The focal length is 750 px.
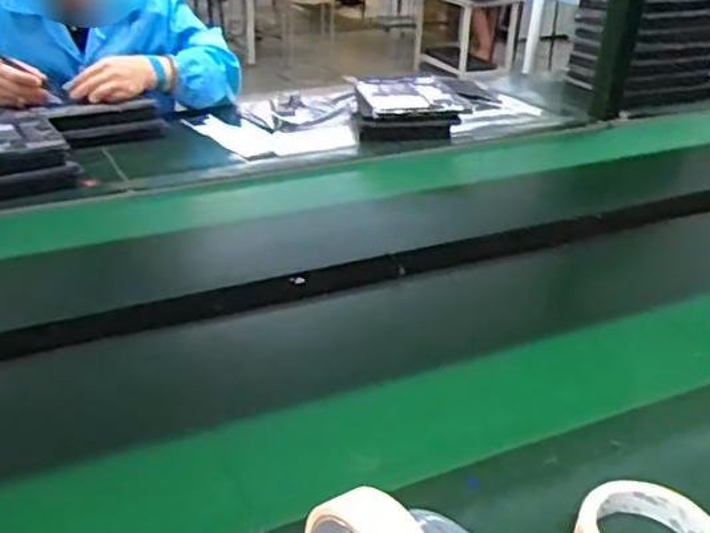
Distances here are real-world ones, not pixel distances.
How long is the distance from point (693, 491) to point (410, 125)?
83.1 centimetres

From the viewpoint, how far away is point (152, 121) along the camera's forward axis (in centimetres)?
132.0

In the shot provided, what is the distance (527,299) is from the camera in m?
0.990

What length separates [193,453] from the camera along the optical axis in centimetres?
59.0

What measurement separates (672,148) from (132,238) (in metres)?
1.039

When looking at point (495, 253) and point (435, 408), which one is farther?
point (495, 253)

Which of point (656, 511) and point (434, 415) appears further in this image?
point (434, 415)

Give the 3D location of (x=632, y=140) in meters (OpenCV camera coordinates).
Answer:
(0.523, -0.235, 1.444)

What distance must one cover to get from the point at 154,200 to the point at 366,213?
0.319 meters

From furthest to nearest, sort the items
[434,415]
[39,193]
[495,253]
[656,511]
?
1. [39,193]
2. [495,253]
3. [434,415]
4. [656,511]

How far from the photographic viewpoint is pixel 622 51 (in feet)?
4.416

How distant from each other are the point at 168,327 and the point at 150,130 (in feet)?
2.109

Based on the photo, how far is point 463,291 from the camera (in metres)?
0.941

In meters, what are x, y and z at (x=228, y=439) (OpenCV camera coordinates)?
(-0.105, 0.144, 0.606)

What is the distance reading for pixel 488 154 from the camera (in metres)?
1.345

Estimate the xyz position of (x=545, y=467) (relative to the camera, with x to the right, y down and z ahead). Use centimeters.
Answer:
(15.3, 16.1, 59.0)

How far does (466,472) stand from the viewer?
22.70 inches

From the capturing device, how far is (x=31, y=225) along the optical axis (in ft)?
3.466

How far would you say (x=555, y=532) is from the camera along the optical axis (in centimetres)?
54.8

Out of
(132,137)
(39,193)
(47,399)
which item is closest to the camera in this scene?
(47,399)

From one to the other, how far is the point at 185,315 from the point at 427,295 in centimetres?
30.0

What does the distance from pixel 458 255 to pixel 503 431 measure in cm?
31.1

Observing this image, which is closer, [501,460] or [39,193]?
[501,460]
